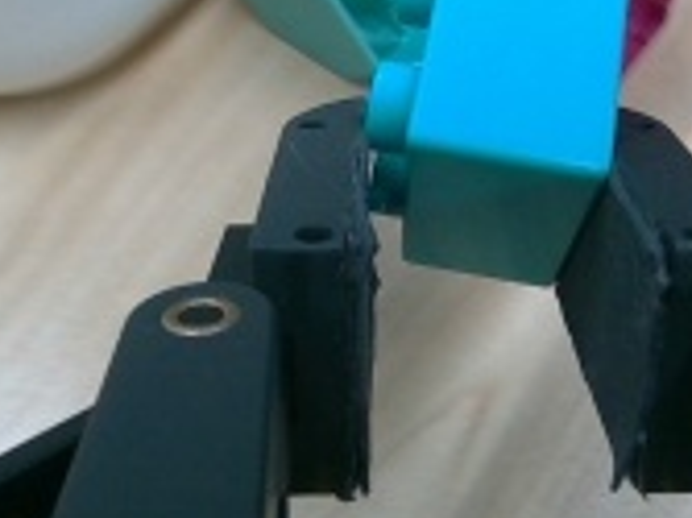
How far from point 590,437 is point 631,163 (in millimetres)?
59

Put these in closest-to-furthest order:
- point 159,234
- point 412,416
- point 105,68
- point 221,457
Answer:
point 221,457 < point 412,416 < point 159,234 < point 105,68

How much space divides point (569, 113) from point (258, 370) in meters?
0.038

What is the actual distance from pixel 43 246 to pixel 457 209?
0.312ft

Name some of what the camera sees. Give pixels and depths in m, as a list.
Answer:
- cyan brick (511, 89): 0.084 m

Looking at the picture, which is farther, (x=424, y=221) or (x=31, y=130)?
(x=31, y=130)

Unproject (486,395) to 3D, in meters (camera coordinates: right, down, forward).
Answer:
(0.023, 0.022, 0.143)

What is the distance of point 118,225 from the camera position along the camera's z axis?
164mm

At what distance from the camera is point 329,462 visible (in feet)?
0.285

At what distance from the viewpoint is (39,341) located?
155 millimetres

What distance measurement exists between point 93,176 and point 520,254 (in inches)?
3.81

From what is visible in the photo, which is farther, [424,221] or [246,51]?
[246,51]

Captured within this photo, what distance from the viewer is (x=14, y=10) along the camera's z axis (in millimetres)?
151

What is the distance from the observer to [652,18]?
0.522 feet

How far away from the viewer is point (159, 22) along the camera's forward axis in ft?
0.617

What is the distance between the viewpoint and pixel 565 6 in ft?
0.280

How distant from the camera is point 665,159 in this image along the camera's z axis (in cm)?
9.4

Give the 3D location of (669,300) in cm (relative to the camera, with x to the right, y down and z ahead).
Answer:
(2.8, 0.4, 7.7)
